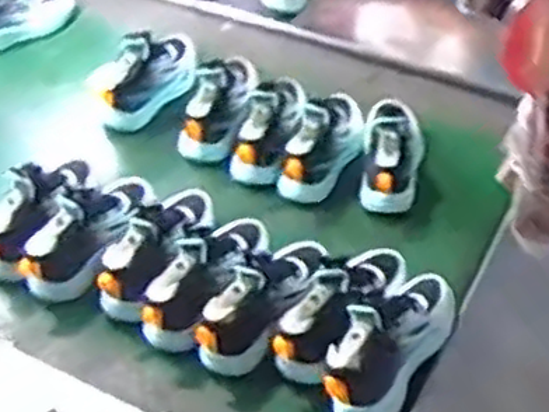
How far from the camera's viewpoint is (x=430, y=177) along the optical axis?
1379 millimetres

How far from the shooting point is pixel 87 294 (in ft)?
3.995

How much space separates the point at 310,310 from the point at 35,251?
366 millimetres

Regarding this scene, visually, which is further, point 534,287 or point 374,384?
point 534,287

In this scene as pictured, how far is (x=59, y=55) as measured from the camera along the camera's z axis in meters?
1.677

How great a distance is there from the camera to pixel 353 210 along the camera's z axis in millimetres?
1300

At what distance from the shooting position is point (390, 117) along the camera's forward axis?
1.335 m

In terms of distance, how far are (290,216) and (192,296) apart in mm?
264

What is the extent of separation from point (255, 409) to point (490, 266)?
37.2 cm

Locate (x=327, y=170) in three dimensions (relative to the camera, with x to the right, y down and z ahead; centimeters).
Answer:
(7.8, -5.3, 131.2)

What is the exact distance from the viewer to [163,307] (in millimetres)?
1121

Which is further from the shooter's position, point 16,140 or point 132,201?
point 16,140

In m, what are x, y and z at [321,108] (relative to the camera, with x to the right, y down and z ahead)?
(0.070, -0.145, 1.314)

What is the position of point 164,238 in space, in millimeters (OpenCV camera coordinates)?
(-142, 43, 1145)

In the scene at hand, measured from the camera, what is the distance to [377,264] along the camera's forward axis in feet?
3.760

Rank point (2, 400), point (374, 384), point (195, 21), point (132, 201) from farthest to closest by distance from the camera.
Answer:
point (195, 21)
point (132, 201)
point (2, 400)
point (374, 384)

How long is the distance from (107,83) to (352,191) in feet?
1.393

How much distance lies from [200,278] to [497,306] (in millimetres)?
391

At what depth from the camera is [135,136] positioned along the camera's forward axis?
1.433 meters

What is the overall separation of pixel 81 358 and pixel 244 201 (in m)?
0.359

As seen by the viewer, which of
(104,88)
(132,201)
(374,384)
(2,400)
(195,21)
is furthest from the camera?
(195,21)

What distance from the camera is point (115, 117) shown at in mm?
1417

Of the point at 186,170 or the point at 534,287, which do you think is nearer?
the point at 534,287
